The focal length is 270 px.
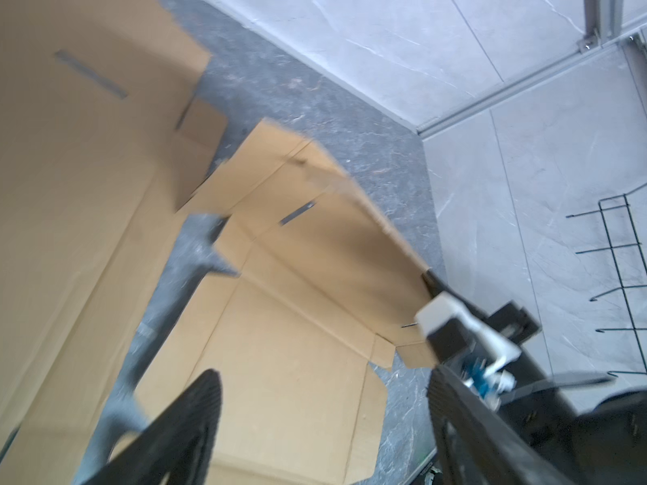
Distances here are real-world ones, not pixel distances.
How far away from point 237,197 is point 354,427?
0.364 meters

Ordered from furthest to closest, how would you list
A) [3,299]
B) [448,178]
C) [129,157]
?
[448,178]
[129,157]
[3,299]

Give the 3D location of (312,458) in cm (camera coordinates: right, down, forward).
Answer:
(-1.4, 26.2, 36.6)

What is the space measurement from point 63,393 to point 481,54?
0.819m

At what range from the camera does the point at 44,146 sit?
231 millimetres

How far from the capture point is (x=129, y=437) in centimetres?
24.3

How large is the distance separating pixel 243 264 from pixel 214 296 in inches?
1.96

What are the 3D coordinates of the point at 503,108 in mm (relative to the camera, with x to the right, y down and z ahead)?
(480, -335, 704)

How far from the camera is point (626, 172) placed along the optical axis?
21.73 inches

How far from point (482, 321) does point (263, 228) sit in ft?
0.799

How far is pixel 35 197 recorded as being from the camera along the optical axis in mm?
223

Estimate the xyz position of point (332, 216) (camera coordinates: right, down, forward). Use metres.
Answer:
(0.009, -0.026, 0.275)

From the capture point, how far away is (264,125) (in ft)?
0.649

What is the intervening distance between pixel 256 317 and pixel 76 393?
0.546 feet

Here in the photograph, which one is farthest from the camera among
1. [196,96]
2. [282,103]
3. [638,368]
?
[638,368]

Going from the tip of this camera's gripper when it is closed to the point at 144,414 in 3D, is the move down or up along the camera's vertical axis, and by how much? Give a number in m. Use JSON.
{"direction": "down", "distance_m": 0.098}

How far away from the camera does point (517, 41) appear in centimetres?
54.9

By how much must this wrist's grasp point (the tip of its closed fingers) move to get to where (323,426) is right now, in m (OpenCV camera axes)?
(0.000, 0.190, 0.289)

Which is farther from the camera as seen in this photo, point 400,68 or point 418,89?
point 418,89

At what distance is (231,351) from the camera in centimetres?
31.6

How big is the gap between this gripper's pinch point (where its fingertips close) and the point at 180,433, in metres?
0.044

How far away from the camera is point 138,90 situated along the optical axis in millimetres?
288

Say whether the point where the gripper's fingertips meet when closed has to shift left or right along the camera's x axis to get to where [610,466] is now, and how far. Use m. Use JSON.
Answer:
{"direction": "right", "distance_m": 0.173}

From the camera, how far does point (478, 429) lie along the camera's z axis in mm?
67

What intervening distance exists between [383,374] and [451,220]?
1.620 feet

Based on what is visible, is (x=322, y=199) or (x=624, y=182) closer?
(x=322, y=199)

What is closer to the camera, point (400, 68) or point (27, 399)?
point (27, 399)
